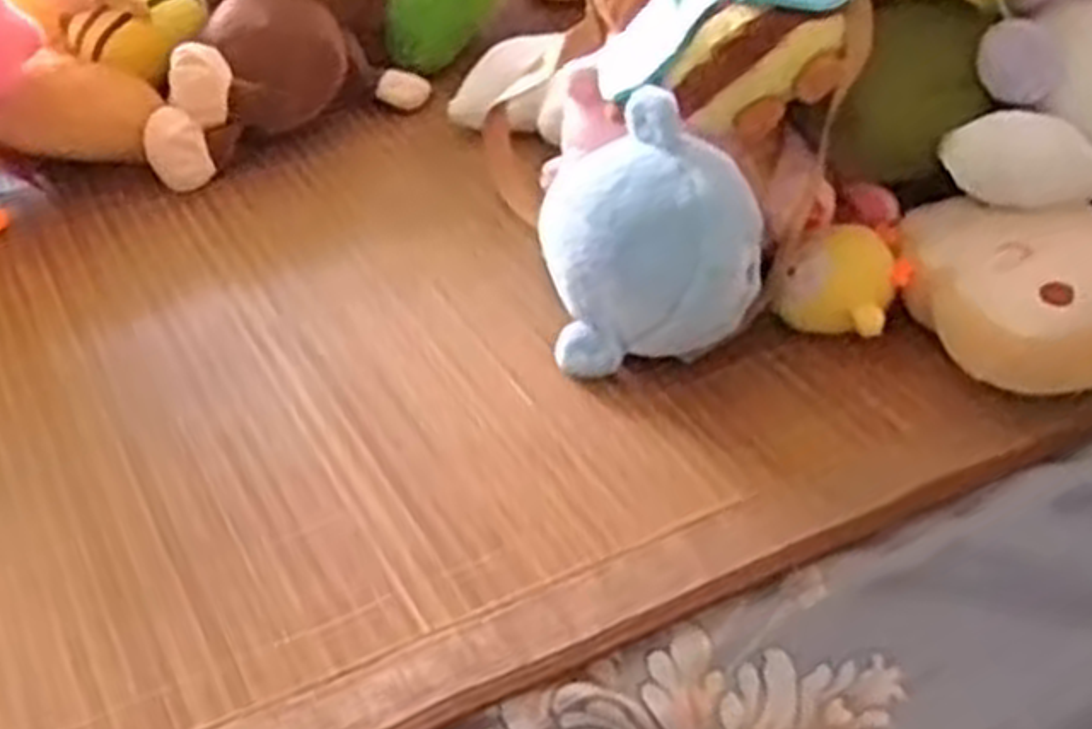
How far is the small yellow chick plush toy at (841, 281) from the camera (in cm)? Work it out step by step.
Opposite edges: (769, 277), (913, 276)
Physical span ≈ 9.5 cm
Span in the image = sqrt((913 - 769)^2 + (277 - 276)^2) = 144 px
Focal length ≈ 1330 px
Depth = focal length * physical span / span in the image = 1330 * 9.5 / 144 = 87.7 cm
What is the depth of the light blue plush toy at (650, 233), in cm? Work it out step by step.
Opposite edges: (650, 85), (650, 358)
Physical span ≈ 17.4 cm
Span in the image = 358 - 85 = 273 px
Depth = focal length * physical span / span in the image = 1330 * 17.4 / 273 = 84.8 cm
